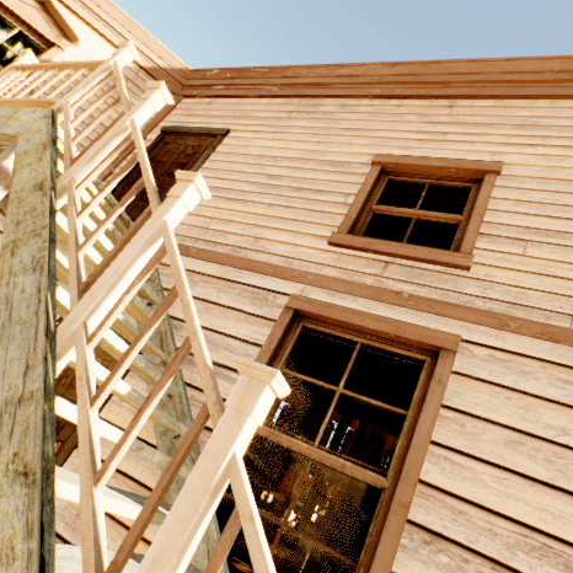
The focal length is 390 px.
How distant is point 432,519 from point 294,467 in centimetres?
1166

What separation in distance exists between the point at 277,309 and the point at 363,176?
1.85m

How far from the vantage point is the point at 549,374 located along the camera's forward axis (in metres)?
2.60

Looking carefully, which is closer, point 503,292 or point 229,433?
point 229,433

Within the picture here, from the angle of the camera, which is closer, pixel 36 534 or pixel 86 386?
pixel 36 534

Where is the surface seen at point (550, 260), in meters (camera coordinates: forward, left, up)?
(3.14, -2.10, 0.20)

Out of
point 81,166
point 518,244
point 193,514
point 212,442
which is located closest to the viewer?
point 193,514

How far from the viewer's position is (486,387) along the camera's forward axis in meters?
2.64

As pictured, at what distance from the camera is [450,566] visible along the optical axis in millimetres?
2085

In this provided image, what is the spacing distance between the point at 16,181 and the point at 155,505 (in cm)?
239

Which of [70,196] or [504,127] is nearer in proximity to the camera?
[70,196]

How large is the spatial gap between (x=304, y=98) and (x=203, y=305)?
11.6 ft

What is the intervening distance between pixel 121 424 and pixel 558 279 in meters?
3.66

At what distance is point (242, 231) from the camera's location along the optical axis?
4.29m

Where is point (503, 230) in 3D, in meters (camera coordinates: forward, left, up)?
(3.43, -1.88, 0.47)

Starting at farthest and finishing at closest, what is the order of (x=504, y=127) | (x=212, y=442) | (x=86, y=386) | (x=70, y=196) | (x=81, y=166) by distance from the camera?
(x=504, y=127), (x=81, y=166), (x=70, y=196), (x=86, y=386), (x=212, y=442)

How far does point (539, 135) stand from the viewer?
4.05 m

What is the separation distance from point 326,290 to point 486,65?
348 centimetres

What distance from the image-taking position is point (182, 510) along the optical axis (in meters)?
1.13

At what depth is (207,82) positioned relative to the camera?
655 centimetres

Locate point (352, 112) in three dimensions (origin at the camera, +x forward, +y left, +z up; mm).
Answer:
(5170, -834, 2186)

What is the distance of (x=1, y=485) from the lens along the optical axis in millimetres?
1278

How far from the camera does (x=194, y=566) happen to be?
2.25 meters
